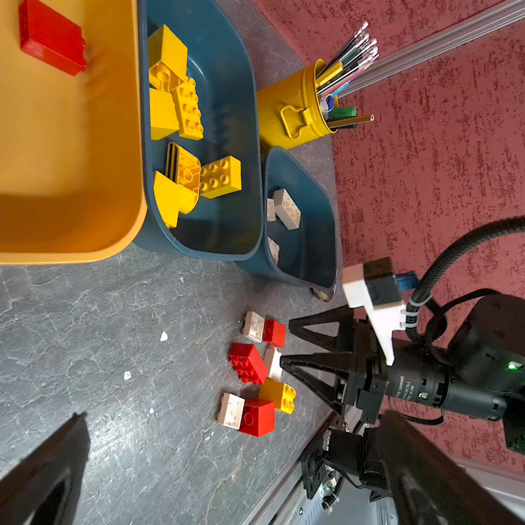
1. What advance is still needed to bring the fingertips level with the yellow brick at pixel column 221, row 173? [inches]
10.9 inches
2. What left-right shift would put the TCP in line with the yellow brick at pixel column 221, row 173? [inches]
left 0.4 inches
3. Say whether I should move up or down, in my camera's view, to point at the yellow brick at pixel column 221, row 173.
up
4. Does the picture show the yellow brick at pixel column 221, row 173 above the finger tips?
yes
